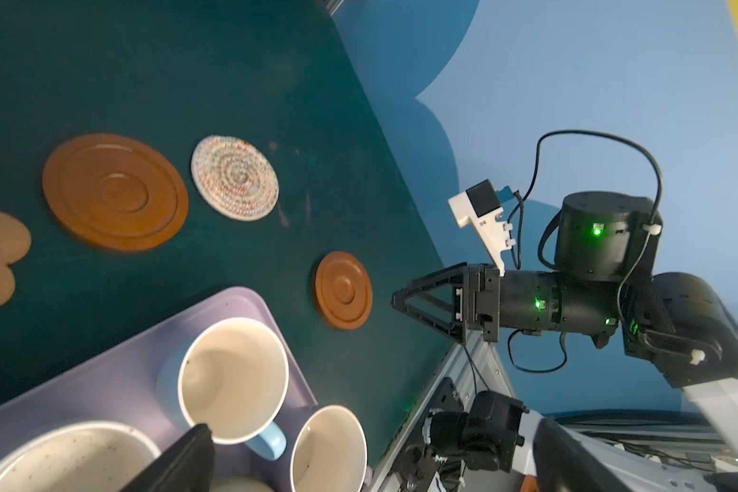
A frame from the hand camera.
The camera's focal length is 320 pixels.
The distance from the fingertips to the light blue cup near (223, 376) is 27.4 cm.
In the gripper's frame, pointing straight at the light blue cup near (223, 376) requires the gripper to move down.
